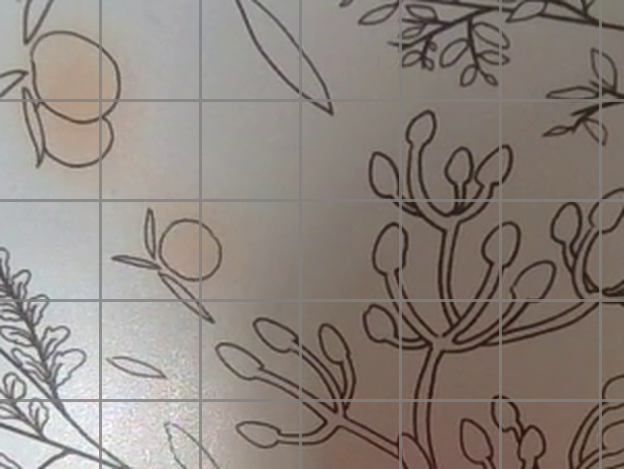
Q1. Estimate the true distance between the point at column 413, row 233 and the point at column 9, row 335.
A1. The Euclidean distance from the point at column 413, row 233 to the point at column 9, row 335 measures 0.05 m.

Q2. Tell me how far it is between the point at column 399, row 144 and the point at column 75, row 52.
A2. In the real scene, the point at column 399, row 144 and the point at column 75, row 52 are separated by 0.03 m, point to point.

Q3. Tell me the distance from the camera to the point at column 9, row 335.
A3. Measured from the camera, the point at column 9, row 335 is 0.10 m away.

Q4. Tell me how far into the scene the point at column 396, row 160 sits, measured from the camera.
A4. The distance between the lens and the point at column 396, row 160 is 0.08 m.

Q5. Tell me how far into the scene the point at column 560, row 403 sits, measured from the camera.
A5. From where the picture was taken, the point at column 560, row 403 is about 0.08 m away.

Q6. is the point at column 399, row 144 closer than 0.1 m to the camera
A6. Yes.

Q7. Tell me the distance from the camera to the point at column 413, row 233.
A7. The point at column 413, row 233 lies at roughly 0.08 m from the camera.

